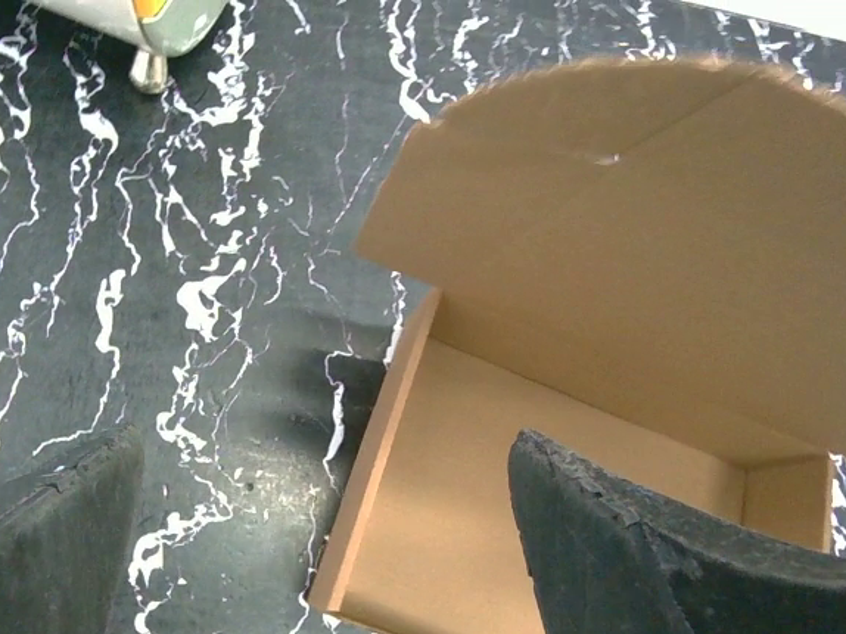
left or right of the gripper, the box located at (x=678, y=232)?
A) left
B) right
B
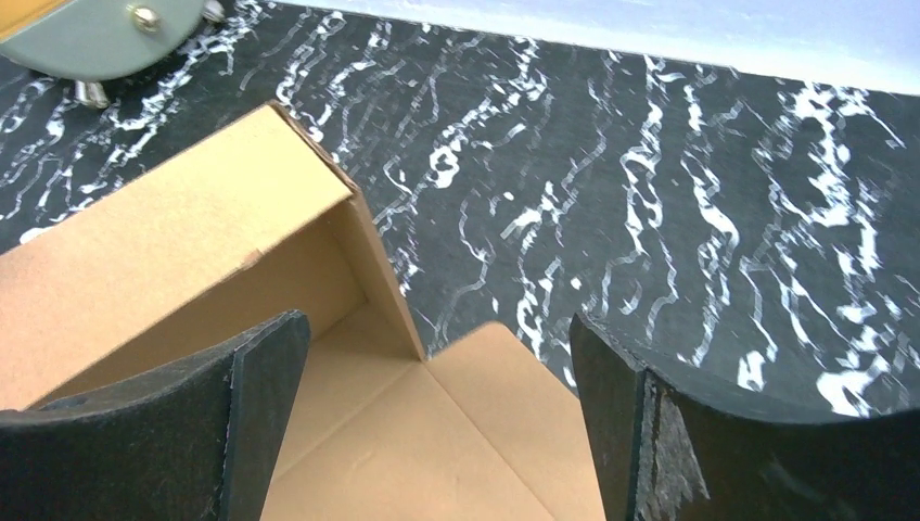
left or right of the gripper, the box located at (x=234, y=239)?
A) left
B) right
A
